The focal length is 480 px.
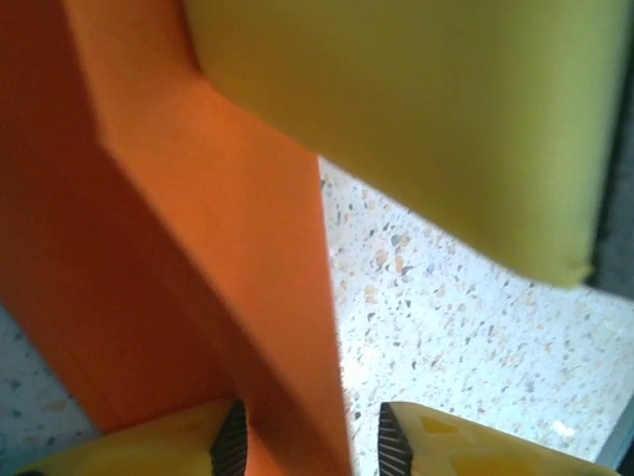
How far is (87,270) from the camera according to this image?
6.9cm

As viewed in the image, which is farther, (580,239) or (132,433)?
(132,433)

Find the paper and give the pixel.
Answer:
(194, 261)

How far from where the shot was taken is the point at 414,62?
1.12 inches

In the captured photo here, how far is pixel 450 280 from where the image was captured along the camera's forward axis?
135mm

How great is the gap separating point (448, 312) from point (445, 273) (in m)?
0.012

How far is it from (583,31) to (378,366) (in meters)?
0.108

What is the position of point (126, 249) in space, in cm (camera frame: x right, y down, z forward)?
(-2.9, 0.2, 7.2)

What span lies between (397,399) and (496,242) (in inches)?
4.32

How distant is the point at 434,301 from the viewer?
13.2 centimetres

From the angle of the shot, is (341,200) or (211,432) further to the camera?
(341,200)

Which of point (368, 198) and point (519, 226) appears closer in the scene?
point (519, 226)

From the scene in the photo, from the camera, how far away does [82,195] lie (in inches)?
2.52

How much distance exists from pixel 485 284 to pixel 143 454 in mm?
111

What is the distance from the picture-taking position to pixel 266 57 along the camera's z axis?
0.132ft

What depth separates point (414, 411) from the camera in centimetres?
8.3

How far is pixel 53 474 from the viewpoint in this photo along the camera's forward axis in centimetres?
6.2

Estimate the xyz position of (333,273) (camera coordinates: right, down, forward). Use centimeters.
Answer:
(0.3, 0.8, 10.6)
